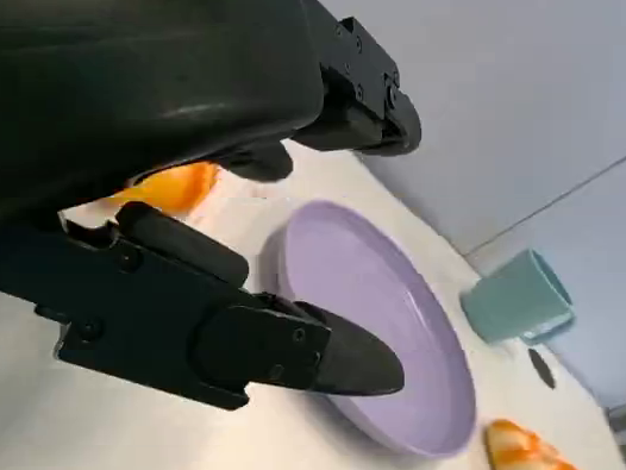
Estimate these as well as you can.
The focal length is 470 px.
How much is the distance from the surface at x=606, y=205 to the surface at x=470, y=451?
35.7 cm.
How much is the distance from the surface at x=534, y=7 to the surface at x=363, y=208?
26.0 cm.
How much is the distance from the surface at x=183, y=440 to the surface at x=375, y=324?
19.2 cm.
Of the two, the surface at x=534, y=7 and the surface at x=375, y=324, which is closest to the camera?
The surface at x=375, y=324.
The surface at x=606, y=205 is it farther from camera than the surface at x=470, y=451? Write 1 for yes and 0 for no.
1
If you measured from the camera, would the surface at x=356, y=227 or the surface at x=183, y=440 be closer?
The surface at x=183, y=440.
